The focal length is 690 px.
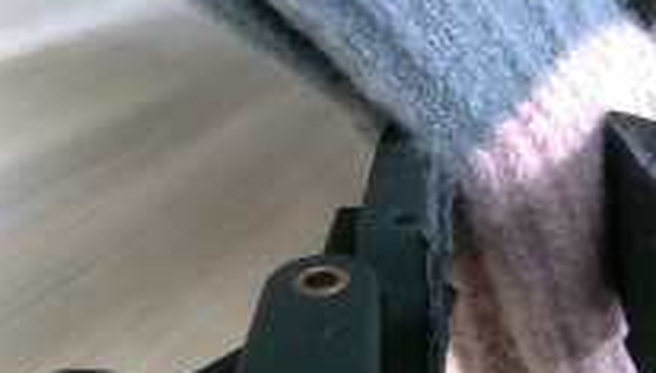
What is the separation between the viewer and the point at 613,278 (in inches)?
3.58

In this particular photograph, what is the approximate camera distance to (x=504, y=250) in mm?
89

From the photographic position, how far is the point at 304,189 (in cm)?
19.6

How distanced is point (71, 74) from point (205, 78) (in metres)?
0.032

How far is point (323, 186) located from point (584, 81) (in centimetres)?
11.3

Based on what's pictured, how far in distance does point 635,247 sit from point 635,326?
10mm

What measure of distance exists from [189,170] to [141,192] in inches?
0.51

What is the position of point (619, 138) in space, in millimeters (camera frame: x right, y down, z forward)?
(38, -6, 86)

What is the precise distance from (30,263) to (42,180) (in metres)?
0.018

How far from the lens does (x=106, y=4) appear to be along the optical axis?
0.187 m

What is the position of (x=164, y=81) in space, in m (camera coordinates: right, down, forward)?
(-0.041, -0.027, 0.188)

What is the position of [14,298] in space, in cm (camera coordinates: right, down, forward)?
(-6.3, 2.2, 15.9)

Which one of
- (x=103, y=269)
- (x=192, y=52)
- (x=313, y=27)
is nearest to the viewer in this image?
(x=313, y=27)

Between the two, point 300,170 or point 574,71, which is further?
point 300,170

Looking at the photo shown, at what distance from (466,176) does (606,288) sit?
0.025 m

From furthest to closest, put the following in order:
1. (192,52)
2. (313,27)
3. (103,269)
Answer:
(192,52) > (103,269) > (313,27)

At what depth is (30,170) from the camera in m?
0.168

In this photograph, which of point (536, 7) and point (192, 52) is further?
point (192, 52)

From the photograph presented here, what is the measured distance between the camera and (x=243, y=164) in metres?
0.191

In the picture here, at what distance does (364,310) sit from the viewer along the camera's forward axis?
2.58 inches

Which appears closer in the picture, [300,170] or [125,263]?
[125,263]

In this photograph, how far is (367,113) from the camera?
9.7 cm

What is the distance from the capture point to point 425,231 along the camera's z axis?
0.242 feet
